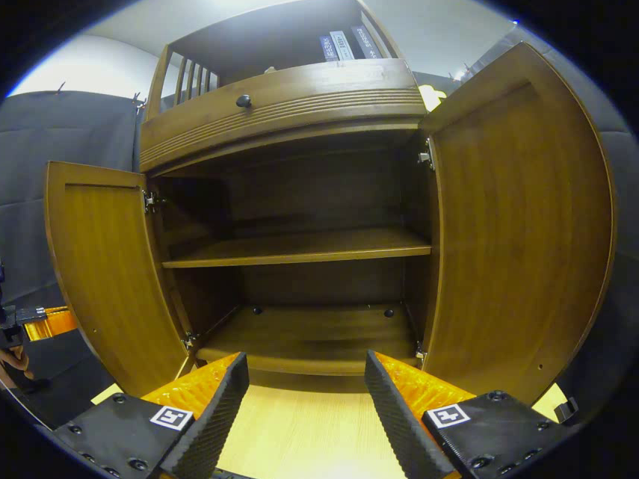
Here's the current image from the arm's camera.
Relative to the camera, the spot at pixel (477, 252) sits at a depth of 23.2 cm.
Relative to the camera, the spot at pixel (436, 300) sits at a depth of 33.6 cm.
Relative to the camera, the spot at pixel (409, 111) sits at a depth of 30.8 cm.
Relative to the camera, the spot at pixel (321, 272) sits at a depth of 72.5 cm.
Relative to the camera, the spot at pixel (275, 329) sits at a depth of 60.8 cm.
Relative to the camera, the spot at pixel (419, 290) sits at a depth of 46.8 cm.
